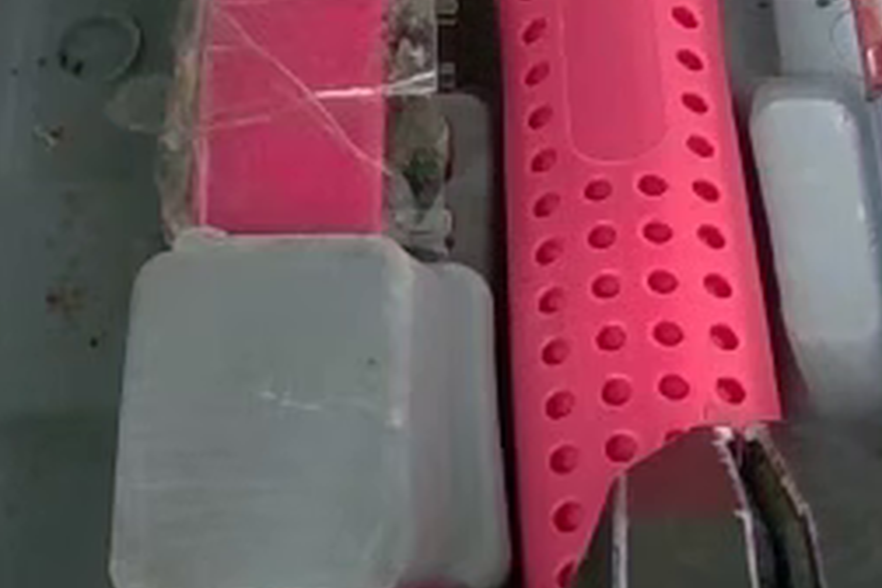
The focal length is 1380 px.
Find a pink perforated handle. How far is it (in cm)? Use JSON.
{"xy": [614, 183], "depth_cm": 11.3}
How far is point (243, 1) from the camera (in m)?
0.117
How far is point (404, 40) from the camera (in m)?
0.119
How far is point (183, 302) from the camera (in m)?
0.106
